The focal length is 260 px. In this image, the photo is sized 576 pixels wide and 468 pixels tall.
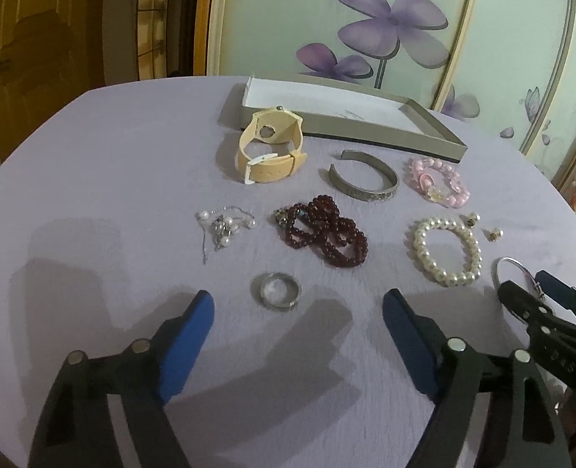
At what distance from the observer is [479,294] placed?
0.145m

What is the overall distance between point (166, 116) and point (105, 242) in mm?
200

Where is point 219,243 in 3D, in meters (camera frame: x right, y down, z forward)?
(-0.041, 0.006, 0.150)

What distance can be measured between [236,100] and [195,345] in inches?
12.72

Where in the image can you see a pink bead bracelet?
[438,182]

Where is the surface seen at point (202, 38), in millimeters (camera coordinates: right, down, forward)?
(-261, -570, 557)

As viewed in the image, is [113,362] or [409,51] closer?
[113,362]

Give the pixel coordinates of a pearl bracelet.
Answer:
(448, 250)

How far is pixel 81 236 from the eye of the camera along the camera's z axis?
0.135 meters

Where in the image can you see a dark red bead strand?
(325, 231)

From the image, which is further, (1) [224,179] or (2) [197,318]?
(1) [224,179]

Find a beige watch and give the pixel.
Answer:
(269, 148)

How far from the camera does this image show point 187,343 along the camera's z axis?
8.3 cm

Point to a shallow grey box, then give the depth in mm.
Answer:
[433,123], 337 mm

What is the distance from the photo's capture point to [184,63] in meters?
2.849

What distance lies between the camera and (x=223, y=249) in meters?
0.148

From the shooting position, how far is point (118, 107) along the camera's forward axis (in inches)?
11.32

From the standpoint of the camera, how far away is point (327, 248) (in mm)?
154

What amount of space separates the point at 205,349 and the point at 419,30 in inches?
38.63

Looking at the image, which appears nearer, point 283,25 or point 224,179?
point 224,179

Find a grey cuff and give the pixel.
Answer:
(365, 182)

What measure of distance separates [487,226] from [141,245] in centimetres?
30.0

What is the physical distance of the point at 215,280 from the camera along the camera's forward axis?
0.436 feet
